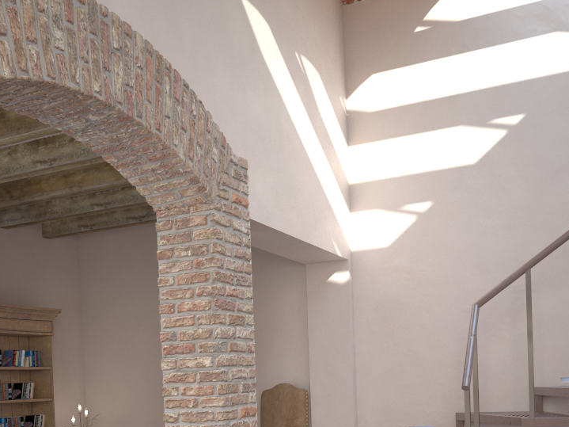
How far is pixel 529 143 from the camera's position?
5757 millimetres

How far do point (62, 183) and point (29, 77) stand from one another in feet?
8.98

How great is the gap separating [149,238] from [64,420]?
6.43 ft

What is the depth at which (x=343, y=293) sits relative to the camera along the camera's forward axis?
6038mm

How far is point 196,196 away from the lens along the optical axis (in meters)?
4.08

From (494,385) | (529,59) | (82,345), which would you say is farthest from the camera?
(82,345)

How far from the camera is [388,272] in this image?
6005 mm

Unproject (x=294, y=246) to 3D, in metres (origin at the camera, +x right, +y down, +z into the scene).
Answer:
(0.08, 0.25, 5.43)

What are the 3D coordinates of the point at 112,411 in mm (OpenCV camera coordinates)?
(-1718, 1925, 6900)

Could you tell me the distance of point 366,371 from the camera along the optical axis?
19.4 feet

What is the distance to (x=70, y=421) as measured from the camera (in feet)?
22.3

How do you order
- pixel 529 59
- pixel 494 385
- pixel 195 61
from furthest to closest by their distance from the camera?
pixel 529 59 > pixel 494 385 > pixel 195 61

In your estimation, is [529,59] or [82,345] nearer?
[529,59]

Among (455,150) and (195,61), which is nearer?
(195,61)

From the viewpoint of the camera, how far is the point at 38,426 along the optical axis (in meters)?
6.12

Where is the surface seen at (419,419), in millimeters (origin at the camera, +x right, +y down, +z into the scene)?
(1107, 1634, 5642)

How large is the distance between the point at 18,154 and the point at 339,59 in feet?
9.06

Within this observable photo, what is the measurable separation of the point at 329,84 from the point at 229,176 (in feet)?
6.83

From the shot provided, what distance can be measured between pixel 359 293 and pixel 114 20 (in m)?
3.29

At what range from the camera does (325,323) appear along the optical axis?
605 centimetres

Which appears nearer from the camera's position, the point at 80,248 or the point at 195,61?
the point at 195,61

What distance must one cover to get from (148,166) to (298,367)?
2859 mm

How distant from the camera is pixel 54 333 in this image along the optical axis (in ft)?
22.4
